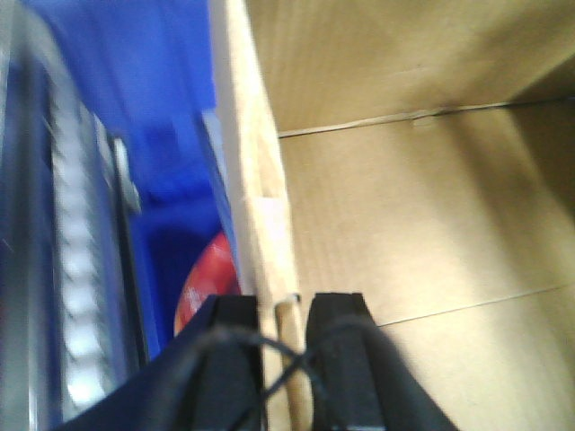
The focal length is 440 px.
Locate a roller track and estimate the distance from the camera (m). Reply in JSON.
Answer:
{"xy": [76, 270], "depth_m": 0.404}

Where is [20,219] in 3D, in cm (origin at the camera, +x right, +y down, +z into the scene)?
(-22.5, 2.2, 39.3)

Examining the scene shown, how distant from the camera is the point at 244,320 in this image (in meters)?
0.097

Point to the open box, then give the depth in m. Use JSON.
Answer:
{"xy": [404, 233], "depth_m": 0.317}

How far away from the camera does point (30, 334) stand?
0.340m

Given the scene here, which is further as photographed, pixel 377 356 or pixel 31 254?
pixel 31 254

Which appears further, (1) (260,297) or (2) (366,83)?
(2) (366,83)

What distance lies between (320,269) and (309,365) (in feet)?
0.680

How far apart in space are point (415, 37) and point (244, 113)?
0.199 m

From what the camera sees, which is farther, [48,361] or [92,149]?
[92,149]

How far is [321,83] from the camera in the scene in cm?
28.7

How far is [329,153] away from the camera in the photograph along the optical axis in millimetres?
334

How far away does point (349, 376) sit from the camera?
78 mm

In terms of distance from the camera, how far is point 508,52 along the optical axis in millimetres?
303

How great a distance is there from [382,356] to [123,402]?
45mm

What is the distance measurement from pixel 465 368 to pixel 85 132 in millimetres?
439

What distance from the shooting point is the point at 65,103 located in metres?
0.494

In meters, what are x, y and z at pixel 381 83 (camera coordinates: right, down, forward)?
(0.071, -0.076, 0.304)

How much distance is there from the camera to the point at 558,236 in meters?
0.334
